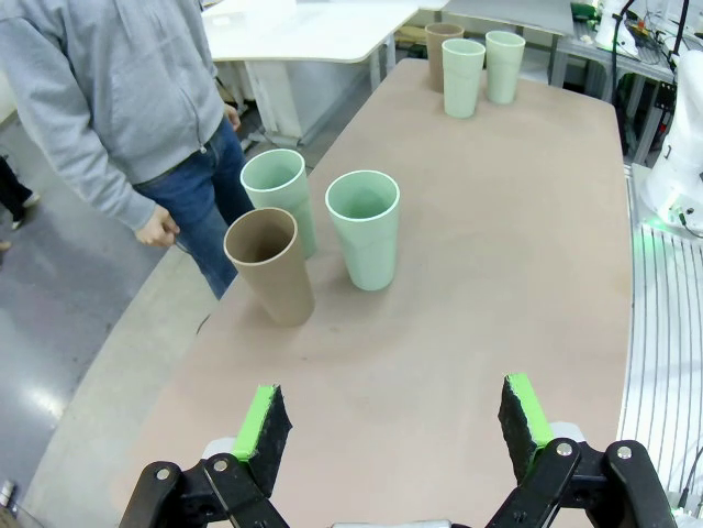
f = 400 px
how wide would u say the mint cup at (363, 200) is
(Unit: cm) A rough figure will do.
7 centimetres
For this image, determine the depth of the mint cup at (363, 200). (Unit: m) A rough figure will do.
0.52 metres
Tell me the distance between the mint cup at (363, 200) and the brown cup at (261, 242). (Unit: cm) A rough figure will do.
14 centimetres
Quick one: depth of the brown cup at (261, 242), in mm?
491 millimetres
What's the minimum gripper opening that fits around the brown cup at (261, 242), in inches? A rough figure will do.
3 inches
